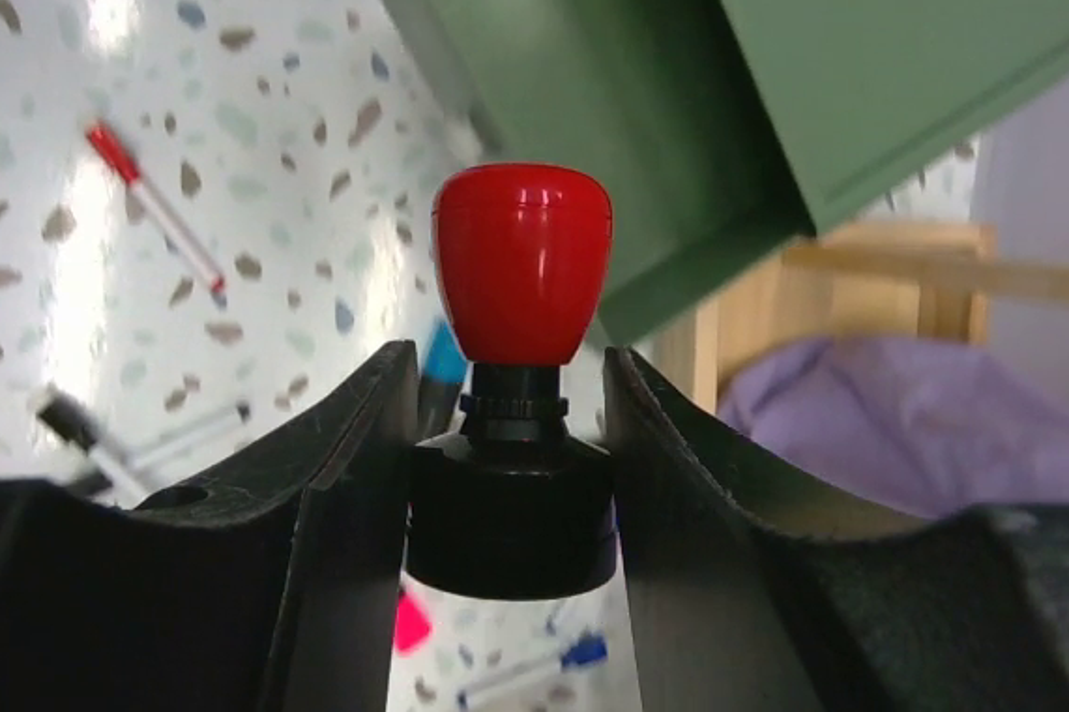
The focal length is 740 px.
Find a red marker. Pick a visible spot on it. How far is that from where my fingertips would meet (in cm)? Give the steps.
Where the fingertips would meet: at (511, 362), depth ≈ 14.9 cm
Red marker: at (102, 139), depth ≈ 37.7 cm
Forward = object depth - fingertip depth = 37.7 - 14.9 = 22.8 cm
Right of the fingertips ≈ -21.4 cm
Down from the fingertips ≈ -8.7 cm
Straight-line distance = √(forward² + right² + down²) = √(22.8² + (-21.4)² + (-8.7)²) = 32.5 cm
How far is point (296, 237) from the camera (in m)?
0.425
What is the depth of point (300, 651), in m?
0.066
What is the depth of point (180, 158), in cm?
40.2
